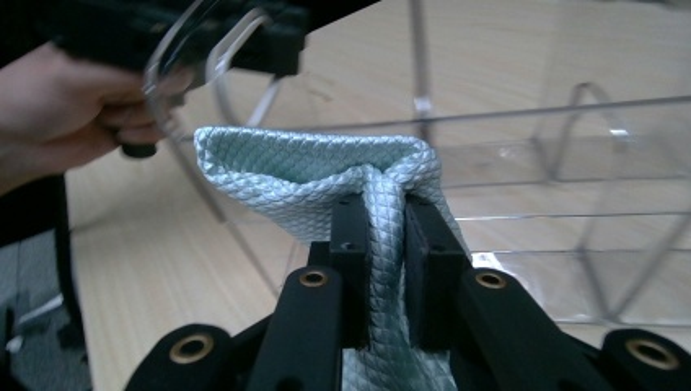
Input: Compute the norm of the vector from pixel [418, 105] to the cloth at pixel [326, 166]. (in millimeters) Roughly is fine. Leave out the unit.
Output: 246
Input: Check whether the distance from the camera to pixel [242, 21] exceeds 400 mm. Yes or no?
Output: No.
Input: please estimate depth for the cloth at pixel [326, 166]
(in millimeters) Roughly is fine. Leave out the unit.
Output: 112
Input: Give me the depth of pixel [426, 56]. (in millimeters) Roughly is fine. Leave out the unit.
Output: 405
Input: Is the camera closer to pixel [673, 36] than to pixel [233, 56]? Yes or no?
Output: No.
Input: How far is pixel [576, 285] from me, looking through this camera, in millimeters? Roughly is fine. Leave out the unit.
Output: 182
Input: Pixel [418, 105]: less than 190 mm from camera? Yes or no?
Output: No.
